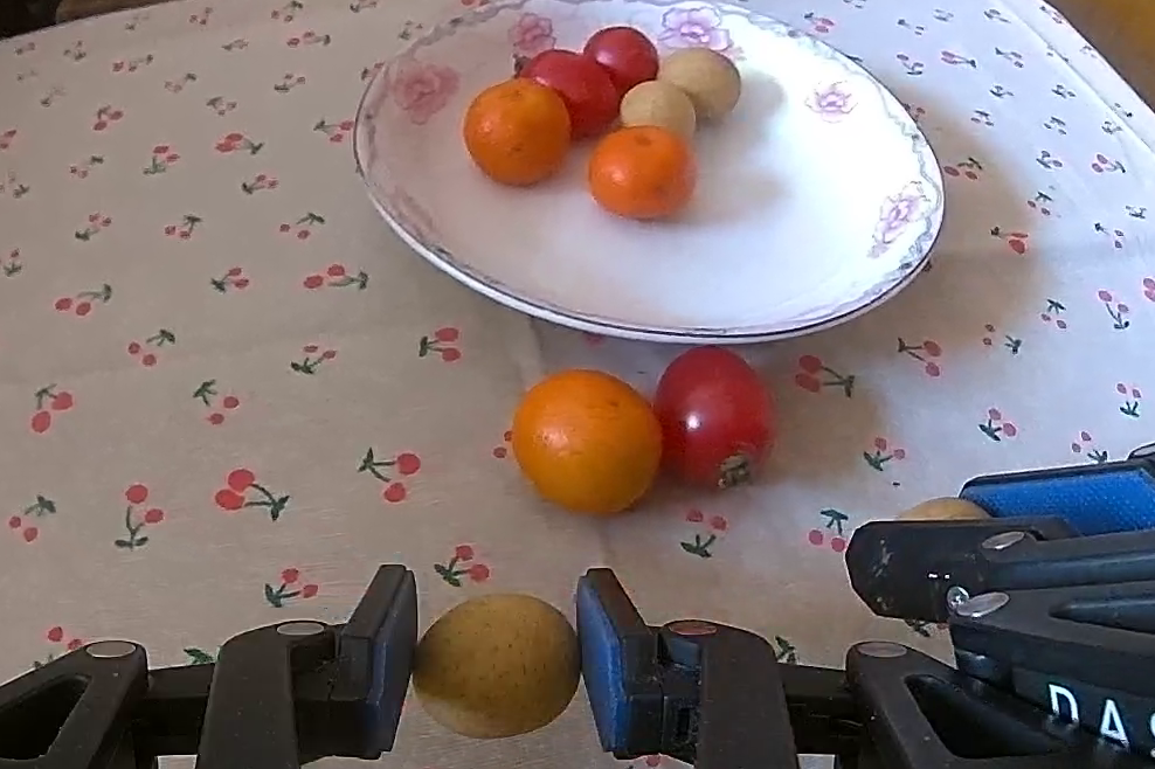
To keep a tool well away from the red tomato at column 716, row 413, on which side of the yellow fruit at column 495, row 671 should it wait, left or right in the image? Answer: left
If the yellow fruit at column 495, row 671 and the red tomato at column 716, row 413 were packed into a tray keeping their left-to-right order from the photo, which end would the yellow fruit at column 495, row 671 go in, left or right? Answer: left
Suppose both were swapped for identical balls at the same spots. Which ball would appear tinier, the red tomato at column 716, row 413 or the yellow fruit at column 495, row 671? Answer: the red tomato
